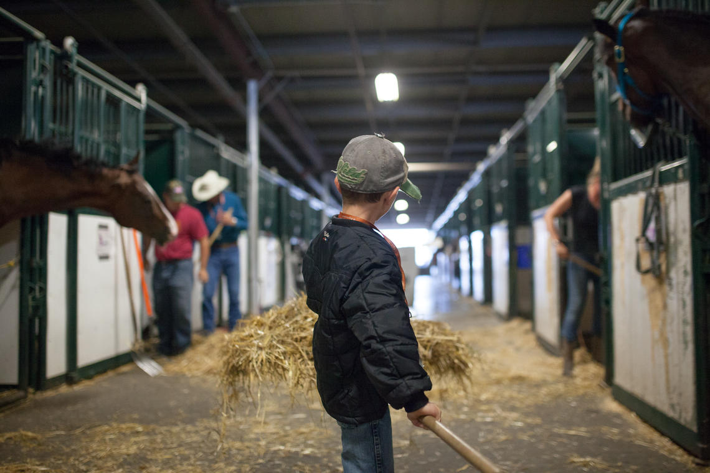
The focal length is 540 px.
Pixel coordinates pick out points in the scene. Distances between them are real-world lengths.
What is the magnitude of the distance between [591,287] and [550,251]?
1.81ft

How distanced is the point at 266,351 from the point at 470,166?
16.3 m

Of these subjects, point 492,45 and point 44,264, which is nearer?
point 44,264

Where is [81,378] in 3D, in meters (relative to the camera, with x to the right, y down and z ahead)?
(-2.30, 1.20, 4.55)

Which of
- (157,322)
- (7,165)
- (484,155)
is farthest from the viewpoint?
(484,155)

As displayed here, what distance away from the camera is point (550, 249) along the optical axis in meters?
5.85

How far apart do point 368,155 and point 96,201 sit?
3.35m

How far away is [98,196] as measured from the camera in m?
4.29

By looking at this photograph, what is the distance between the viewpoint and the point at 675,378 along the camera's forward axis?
2.95 m

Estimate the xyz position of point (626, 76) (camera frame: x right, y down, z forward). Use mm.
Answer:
(1431, -844, 2844)

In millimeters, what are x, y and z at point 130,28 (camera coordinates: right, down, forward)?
(-3530, -3275, 8492)

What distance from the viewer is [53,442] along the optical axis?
3029mm

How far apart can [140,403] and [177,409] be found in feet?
1.14

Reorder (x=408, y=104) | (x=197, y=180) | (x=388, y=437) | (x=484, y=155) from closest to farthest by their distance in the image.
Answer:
(x=388, y=437), (x=197, y=180), (x=408, y=104), (x=484, y=155)

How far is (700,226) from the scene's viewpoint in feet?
8.91

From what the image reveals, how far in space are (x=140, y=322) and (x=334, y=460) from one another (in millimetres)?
3589

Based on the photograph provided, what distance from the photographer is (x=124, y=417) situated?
3.52 meters

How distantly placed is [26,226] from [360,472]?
356cm

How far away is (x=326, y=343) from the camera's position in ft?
5.49

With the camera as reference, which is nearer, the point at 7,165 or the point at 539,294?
the point at 7,165

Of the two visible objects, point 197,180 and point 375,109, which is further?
point 375,109

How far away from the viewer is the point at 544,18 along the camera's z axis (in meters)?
8.38

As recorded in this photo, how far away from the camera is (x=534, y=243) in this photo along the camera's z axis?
6715 millimetres
